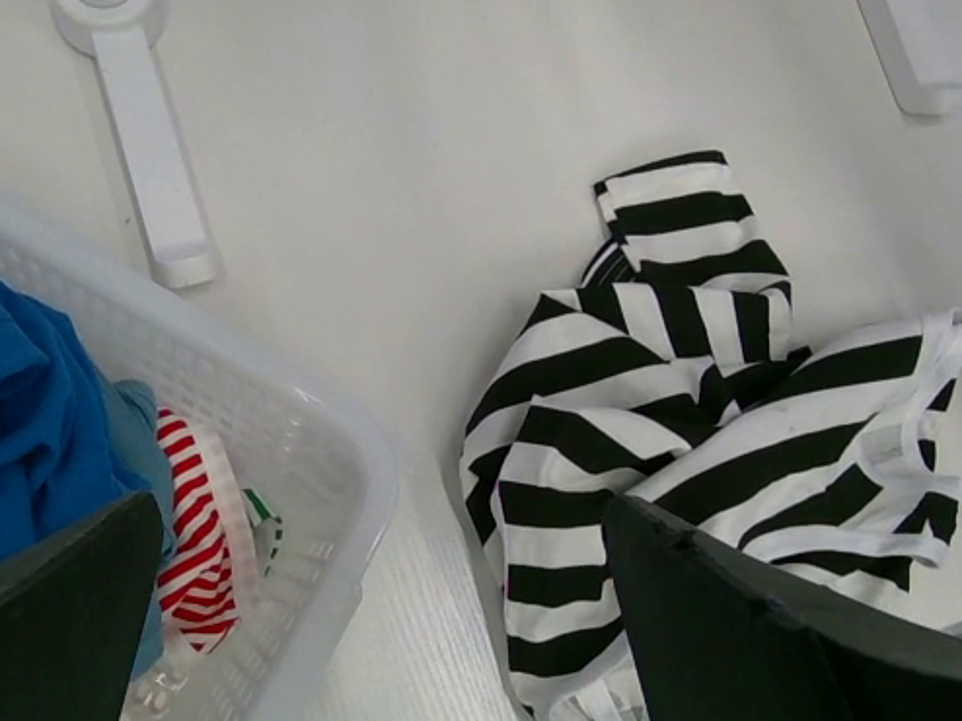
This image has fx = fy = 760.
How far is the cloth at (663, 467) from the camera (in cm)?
40.3
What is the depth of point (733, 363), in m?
0.41
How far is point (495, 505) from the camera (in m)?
0.36
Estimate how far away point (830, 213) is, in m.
0.48
